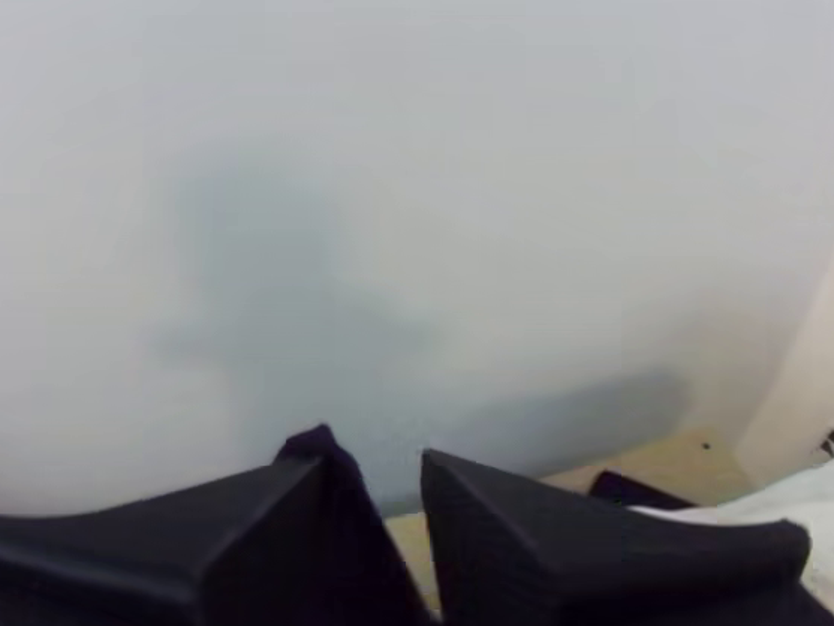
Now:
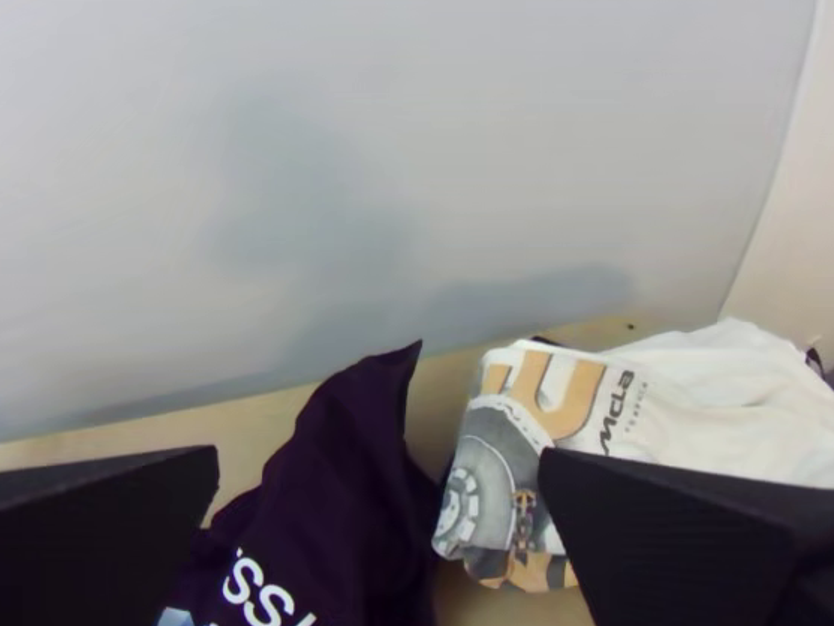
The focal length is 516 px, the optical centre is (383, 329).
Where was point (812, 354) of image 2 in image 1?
[833, 437]
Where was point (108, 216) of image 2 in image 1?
[32, 294]
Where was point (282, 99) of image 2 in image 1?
[286, 136]
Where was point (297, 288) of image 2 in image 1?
[292, 408]
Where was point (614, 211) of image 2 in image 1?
[686, 306]
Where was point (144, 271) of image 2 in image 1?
[83, 375]
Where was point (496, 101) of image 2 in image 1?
[576, 160]
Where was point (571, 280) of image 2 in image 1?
[628, 390]
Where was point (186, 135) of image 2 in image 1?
[141, 182]
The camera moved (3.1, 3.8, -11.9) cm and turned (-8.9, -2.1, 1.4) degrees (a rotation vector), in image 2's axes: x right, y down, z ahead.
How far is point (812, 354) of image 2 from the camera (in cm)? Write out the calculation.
Match in image 1: (833, 437)
Lens distortion: too large to triangulate
Depth by eye: about 95.8 cm
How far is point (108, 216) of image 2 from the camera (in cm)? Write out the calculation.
Match in image 1: (32, 294)
Lens distortion: too large to triangulate
Depth by eye: about 35.2 cm
